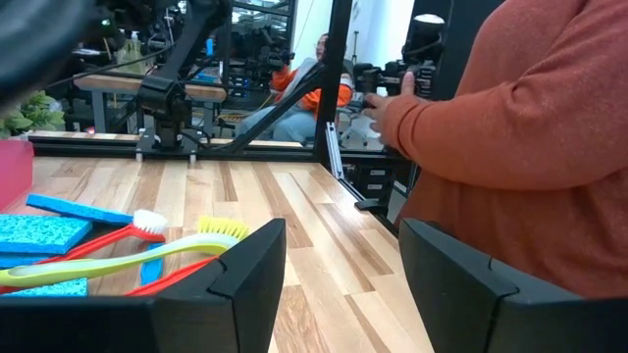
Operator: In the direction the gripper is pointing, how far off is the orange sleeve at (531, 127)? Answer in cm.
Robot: 23.0
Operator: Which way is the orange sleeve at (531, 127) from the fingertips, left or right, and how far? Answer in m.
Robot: right: 0.212
